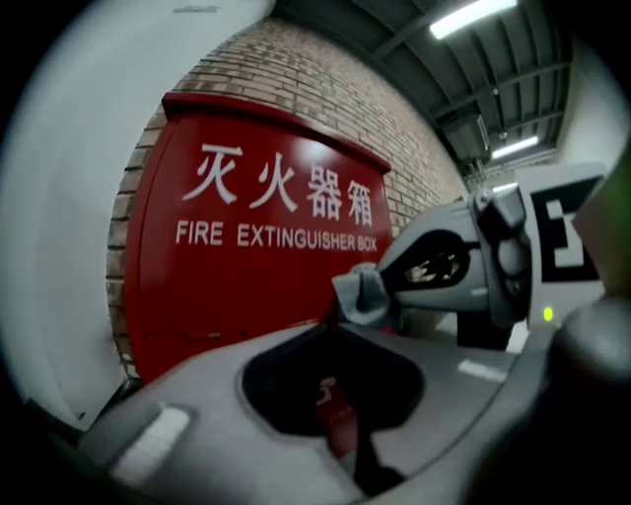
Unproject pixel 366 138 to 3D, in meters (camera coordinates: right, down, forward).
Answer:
(0.210, -0.520, 0.579)

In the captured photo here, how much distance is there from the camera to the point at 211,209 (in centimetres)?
11.1

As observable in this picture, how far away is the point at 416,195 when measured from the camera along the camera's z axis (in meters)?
0.768

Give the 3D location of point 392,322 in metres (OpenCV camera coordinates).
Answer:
(0.069, 0.069, 0.127)

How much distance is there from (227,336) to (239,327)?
0.53 inches

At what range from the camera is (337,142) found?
0.620 feet

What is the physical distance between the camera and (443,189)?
3.896 ft

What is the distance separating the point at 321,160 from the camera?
0.178 metres

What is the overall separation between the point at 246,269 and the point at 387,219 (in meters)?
0.226

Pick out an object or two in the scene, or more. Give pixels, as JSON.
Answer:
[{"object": "brick wall", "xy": [296, 68]}]

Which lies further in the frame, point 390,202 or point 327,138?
point 390,202

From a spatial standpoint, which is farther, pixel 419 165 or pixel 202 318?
pixel 419 165

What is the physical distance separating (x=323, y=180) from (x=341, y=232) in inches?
2.70

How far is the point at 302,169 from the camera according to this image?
0.162 m

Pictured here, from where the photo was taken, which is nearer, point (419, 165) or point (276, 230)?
point (276, 230)

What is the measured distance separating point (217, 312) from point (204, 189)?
4.25 inches

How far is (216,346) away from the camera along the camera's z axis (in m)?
0.101

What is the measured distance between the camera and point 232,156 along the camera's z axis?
0.122 metres
